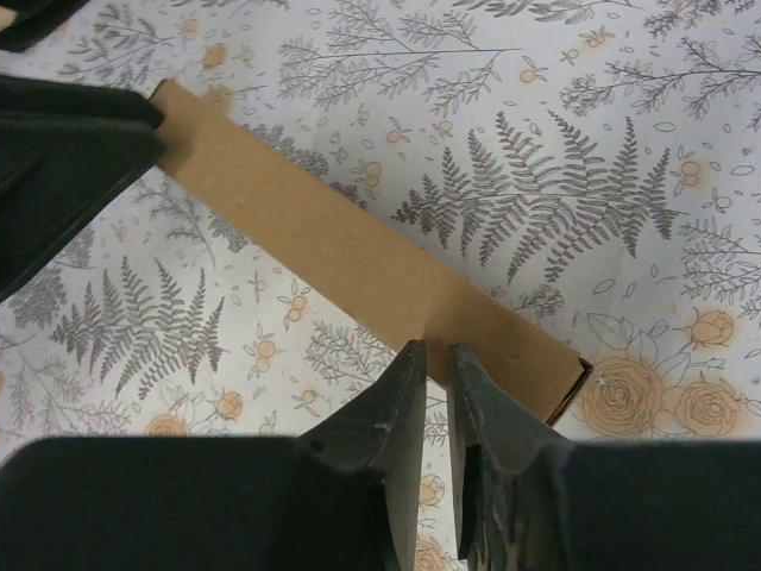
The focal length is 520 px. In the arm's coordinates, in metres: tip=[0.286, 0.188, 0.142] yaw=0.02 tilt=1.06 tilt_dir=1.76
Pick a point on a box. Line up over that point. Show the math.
Box: at (387, 282)
Where the gripper would land: (441, 355)
Error right in the image ≈ -0.018 m
Error up in the image ≈ 0.023 m
Image right, in the arm's axes = (cos(yaw), sin(yaw)) = (cos(0.02), sin(0.02)) = (1.000, 0.020)
Image up, in the arm's axes = (-sin(yaw), cos(yaw)) = (-0.020, 1.000)
Move = error right × image right + error up × image up = -0.018 × (1.000, 0.020) + 0.023 × (-0.020, 1.000) = (-0.018, 0.023) m
Goal = tip + move = (0.286, 0.188) + (-0.018, 0.023) = (0.268, 0.211) m
Length of the move = √((-0.018)² + 0.023²) = 0.029 m
Lined up already (within 0.02 m)? 0.029 ≥ 0.02, so no
